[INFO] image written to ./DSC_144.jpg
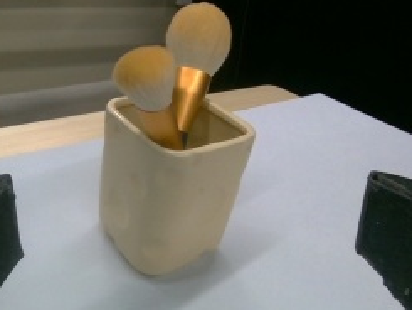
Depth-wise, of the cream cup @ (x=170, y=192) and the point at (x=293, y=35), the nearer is the cream cup @ (x=170, y=192).
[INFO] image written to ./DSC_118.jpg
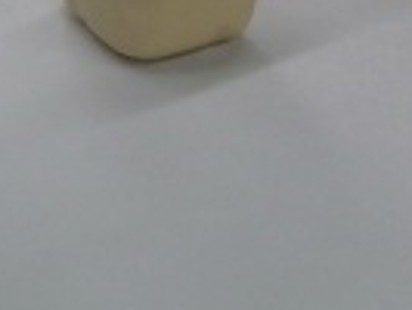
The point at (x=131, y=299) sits 21.5 centimetres from the camera.
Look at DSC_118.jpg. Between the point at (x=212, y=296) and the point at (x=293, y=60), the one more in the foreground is the point at (x=212, y=296).
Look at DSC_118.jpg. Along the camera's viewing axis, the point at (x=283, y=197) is 26.3 centimetres out.
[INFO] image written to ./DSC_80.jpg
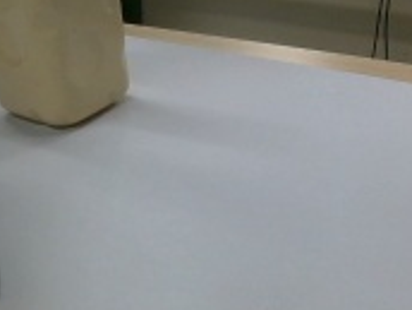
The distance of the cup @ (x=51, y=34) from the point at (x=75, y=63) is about 2.6 centimetres.
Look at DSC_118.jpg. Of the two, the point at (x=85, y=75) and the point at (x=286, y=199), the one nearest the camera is the point at (x=286, y=199).
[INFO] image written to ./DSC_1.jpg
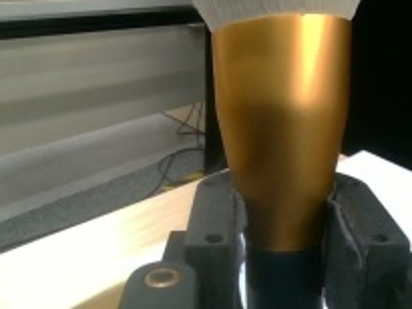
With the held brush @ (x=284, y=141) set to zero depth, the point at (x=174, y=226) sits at 40.1 centimetres.
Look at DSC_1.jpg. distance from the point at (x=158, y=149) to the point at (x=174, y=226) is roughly 158.2 centimetres
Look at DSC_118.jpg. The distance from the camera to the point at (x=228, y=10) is 32.4 centimetres.
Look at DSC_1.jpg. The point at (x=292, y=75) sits 7.3 centimetres from the camera.
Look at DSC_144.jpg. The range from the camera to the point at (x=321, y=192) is 41.1 centimetres.
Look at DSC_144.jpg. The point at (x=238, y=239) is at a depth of 31.6 centimetres.
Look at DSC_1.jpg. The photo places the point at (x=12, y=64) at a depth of 136.7 centimetres.
